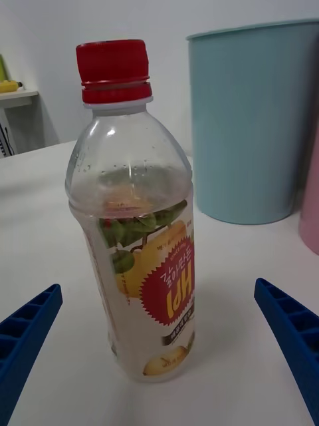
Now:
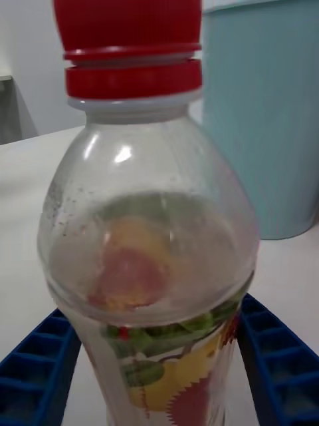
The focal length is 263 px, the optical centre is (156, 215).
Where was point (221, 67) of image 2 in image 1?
[202, 80]
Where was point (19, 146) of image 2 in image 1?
[43, 152]
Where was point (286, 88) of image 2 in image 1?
[252, 95]
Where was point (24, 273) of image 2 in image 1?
[44, 250]
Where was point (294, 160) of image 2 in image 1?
[265, 155]
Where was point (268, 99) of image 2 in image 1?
[239, 104]
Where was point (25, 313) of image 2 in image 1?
[45, 277]
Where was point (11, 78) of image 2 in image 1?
[38, 93]
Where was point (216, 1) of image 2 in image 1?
[211, 23]
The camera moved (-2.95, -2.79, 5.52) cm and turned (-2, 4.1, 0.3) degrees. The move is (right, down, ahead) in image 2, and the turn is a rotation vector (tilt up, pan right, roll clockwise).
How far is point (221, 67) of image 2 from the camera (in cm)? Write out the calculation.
Same point in image 1: (202, 80)
Lens distortion: small
Corrected for the turn = (202, 80) rotated by (2, -4.1, -0.3) degrees = (183, 69)
Parallax in x = 183 - 221 = -38 px
Pixels from centre = 183 - 156 = 27 px
Depth = (focal length * move right - pixels from centre * move ahead) / parallax = (263 * (-2.95) - 27 * 5.52) / (-38) = (-775.85 - 149.04) / (-38) = -924.89 / (-38) = 24.3 cm
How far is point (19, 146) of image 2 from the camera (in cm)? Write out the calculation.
Same point in image 1: (43, 152)
Lens distortion: small
Corrected for the turn = (43, 152) rotated by (2, -4.1, -0.3) degrees = (18, 141)
Parallax in y = 141 - 146 = -5 px, too small to triangulate
Depth by eye ~ 68.1 cm
